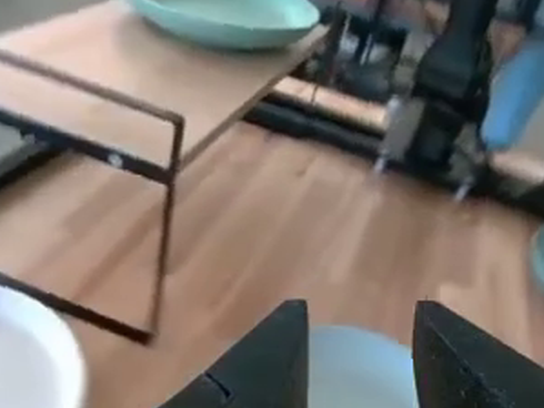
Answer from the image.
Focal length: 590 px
Guess how far the point at x=46, y=370 is from the lens.
Answer: The depth is 40.0 centimetres.
Let me know the depth of the point at x=319, y=321.
Answer: The camera is 49.2 centimetres from the point at x=319, y=321.
Which is closer: the point at x=59, y=316, the point at x=472, y=405?
Answer: The point at x=472, y=405 is in front.
What's the depth to the point at x=408, y=346?
Answer: Looks like 48.5 centimetres.
Would you say the point at x=31, y=4 or the point at x=57, y=37 is farther from the camera?
Answer: Looks like the point at x=31, y=4.
Find the distance between the point at x=319, y=321 and the point at x=57, y=37.
Answer: Best guess: 31.9 centimetres.
